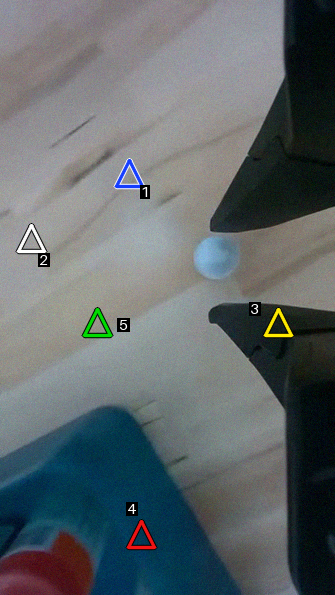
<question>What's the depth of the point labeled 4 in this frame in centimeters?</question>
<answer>10.6</answer>
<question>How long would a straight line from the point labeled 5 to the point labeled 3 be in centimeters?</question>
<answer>11.9</answer>
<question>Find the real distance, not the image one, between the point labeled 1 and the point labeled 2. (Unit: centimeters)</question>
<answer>6.4</answer>
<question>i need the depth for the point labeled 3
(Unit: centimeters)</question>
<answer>6.7</answer>
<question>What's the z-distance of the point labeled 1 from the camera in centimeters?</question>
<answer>15.6</answer>
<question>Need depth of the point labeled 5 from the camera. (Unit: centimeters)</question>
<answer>16.6</answer>
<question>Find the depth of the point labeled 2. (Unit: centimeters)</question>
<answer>16.5</answer>
